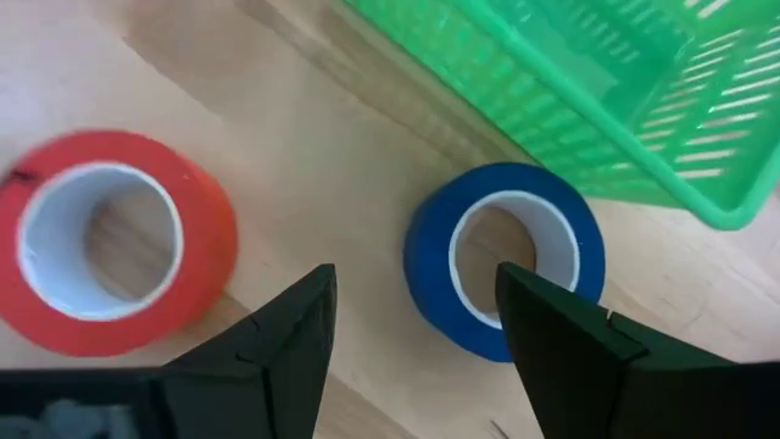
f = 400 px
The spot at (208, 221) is 22 mm above the table.
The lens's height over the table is 137 mm.
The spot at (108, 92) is 0 mm above the table.
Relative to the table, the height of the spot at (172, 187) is 24 mm.
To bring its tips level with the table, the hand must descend 28 mm.
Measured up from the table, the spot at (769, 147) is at 53 mm.
